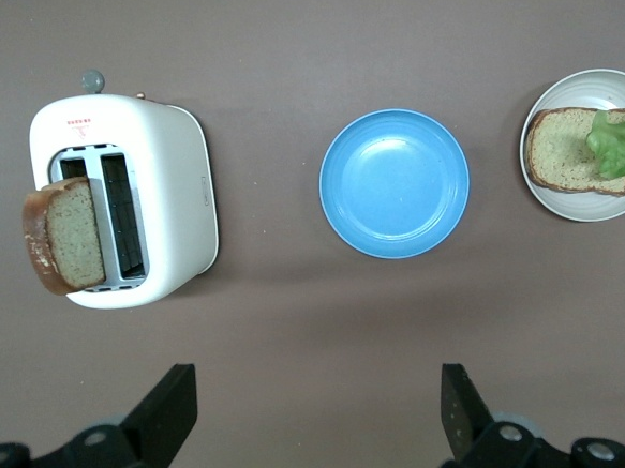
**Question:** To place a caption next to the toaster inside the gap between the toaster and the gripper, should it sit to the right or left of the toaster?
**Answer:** Right

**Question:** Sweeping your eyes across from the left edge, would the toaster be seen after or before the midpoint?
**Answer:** Before

